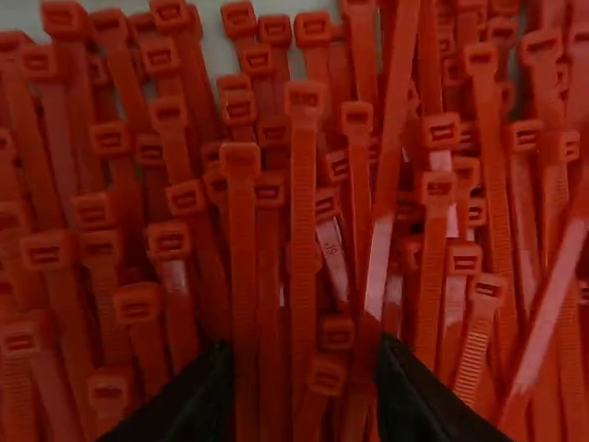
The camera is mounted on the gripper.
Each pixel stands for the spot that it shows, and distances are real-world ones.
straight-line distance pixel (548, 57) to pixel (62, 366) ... 14.7 cm
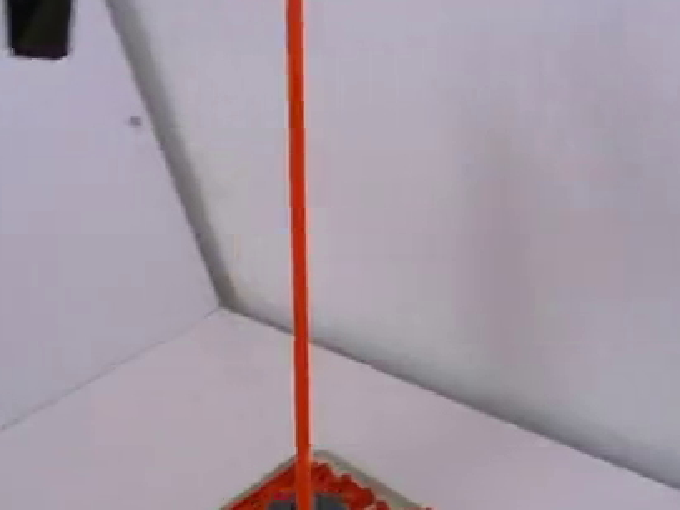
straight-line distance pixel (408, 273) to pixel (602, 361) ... 20.9 cm
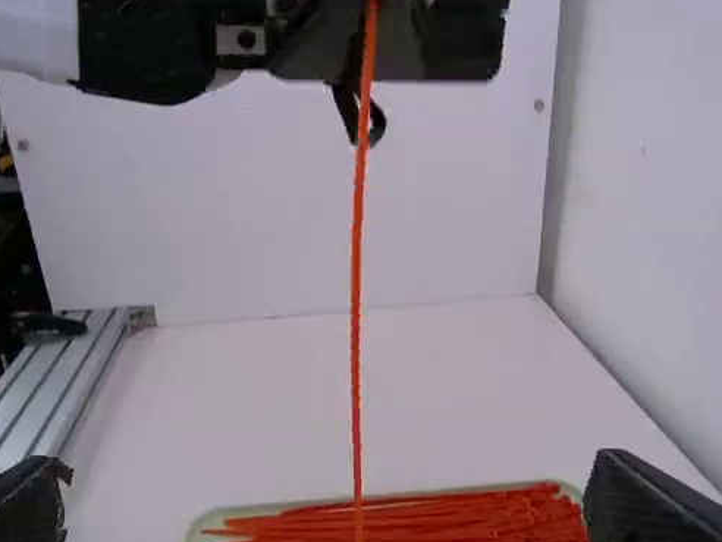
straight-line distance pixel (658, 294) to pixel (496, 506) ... 32.4 cm
